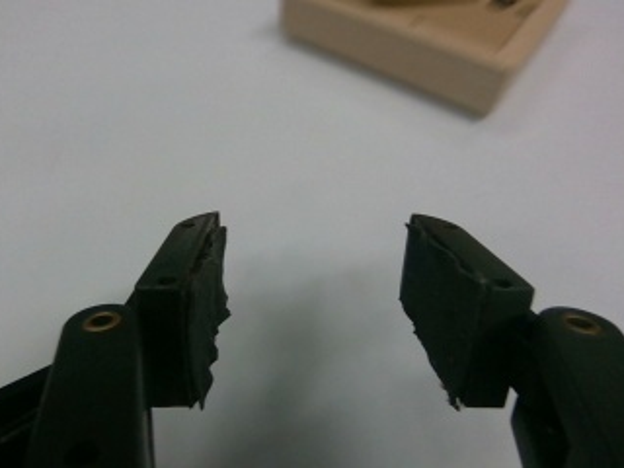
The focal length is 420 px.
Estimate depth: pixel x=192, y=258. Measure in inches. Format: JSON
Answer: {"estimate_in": 3.2}
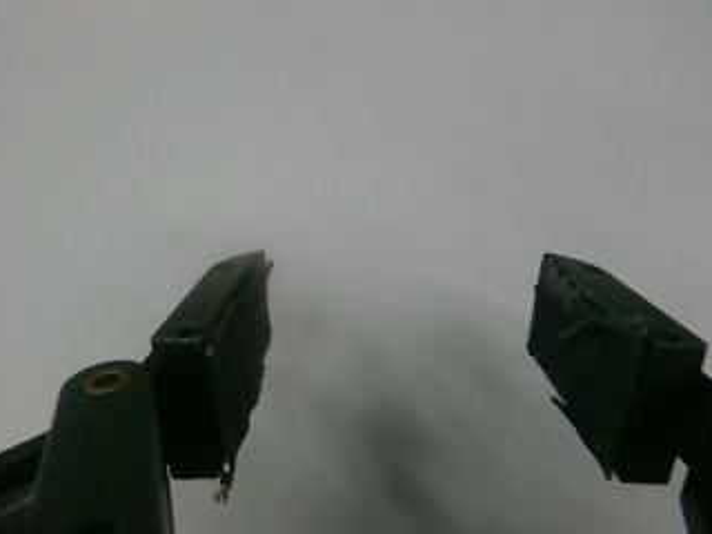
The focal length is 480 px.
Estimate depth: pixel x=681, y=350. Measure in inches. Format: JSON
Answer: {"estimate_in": 2.7}
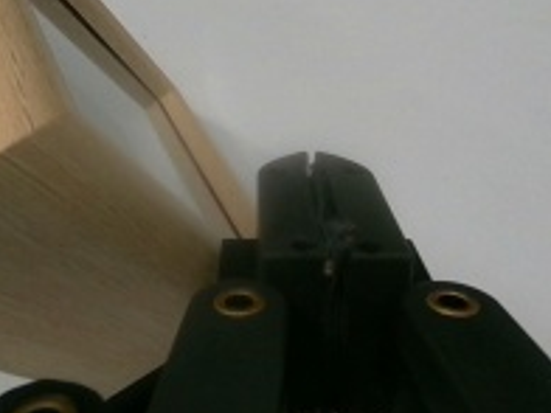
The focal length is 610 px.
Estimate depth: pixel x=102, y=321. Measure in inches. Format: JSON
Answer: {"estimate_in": 3.0}
